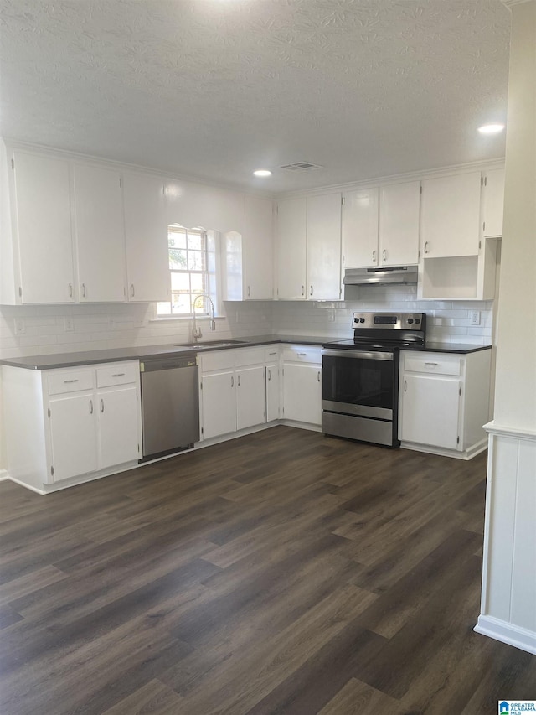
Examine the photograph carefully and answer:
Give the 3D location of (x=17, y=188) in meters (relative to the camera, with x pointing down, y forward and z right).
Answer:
(-1.20, 3.77, -1.78)

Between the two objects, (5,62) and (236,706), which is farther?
(5,62)

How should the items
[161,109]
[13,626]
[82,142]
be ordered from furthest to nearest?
[82,142] → [161,109] → [13,626]

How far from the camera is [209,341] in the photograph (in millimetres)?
5500

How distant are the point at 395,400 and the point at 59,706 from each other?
11.7 feet

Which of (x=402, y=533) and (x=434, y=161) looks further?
(x=434, y=161)

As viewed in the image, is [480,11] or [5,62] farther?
[5,62]

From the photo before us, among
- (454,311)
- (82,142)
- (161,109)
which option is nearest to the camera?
(161,109)

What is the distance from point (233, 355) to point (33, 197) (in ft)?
7.12

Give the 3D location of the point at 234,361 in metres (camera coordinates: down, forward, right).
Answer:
(0.04, 5.12, -0.32)

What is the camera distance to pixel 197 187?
5.04m

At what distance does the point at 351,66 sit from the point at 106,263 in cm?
254

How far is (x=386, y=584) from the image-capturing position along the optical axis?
259cm

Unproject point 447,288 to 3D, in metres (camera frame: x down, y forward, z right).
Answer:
(-0.65, 5.00, 1.69)

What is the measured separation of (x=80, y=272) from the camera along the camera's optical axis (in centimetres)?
414

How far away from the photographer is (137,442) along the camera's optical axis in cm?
429

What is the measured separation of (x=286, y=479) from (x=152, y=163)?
2802 millimetres

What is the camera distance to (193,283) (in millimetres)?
5465

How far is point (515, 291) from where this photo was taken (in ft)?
6.77

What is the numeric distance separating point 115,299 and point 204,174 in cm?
146

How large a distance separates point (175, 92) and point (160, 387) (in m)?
2.31

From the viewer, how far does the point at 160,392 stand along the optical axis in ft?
14.5

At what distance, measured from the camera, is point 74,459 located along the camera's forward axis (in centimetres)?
387
